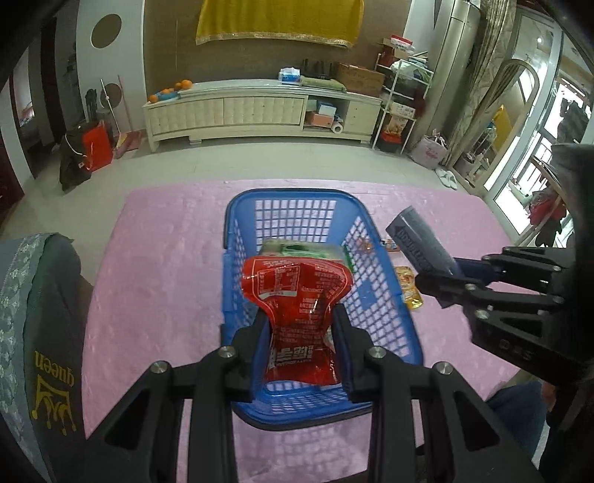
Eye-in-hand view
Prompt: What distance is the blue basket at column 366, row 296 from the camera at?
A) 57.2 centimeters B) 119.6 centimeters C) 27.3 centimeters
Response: C

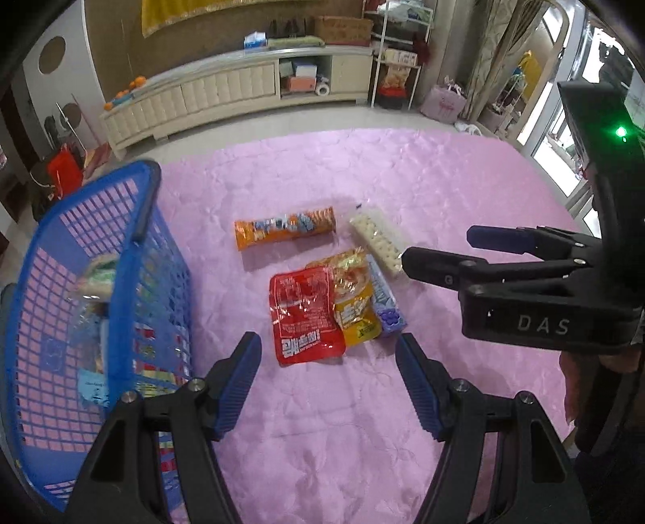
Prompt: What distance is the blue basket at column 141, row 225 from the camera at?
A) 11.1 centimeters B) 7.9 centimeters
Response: A

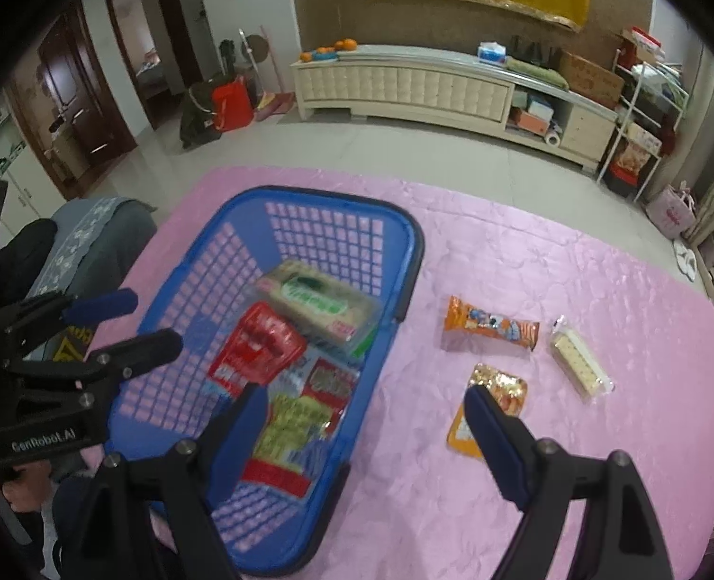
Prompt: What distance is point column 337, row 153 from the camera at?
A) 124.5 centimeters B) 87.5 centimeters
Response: A

